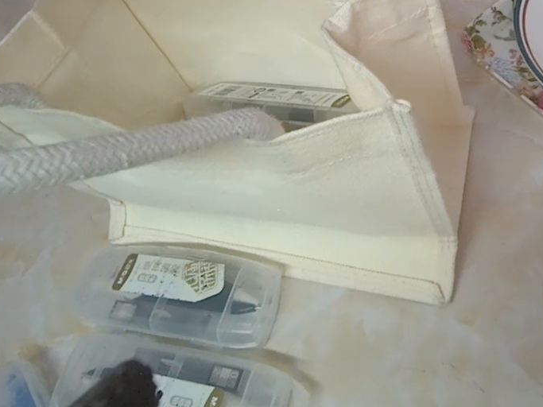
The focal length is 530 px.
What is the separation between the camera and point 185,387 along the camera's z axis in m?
0.320

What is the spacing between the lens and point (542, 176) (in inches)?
11.92

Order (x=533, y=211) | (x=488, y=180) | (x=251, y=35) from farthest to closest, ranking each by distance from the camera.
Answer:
(x=251, y=35) > (x=488, y=180) > (x=533, y=211)

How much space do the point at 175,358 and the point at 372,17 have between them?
0.204 metres

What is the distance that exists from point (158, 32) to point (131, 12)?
20 millimetres

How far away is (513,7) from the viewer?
360mm

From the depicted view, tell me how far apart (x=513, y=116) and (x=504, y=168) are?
3.9cm

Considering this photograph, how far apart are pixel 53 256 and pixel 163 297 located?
11.5 centimetres

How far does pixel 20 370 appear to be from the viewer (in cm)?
38.8

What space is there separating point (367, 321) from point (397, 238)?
1.79 inches

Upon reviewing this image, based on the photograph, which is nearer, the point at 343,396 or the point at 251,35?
the point at 343,396

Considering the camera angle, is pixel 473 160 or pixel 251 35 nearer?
pixel 473 160

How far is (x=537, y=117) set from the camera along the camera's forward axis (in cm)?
32.2

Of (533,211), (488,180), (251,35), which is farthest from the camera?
(251,35)

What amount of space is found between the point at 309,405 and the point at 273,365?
3.1 cm

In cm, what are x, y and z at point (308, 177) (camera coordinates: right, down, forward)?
(1.7, -1.1, 24.5)

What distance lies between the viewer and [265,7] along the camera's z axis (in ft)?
1.066

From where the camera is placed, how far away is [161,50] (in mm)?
383

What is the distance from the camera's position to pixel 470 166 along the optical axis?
0.327 m

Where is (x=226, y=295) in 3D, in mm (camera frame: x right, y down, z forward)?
(-20, 45, 338)

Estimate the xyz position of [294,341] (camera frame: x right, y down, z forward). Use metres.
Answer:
(0.017, 0.069, 0.325)

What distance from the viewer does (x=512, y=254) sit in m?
0.291
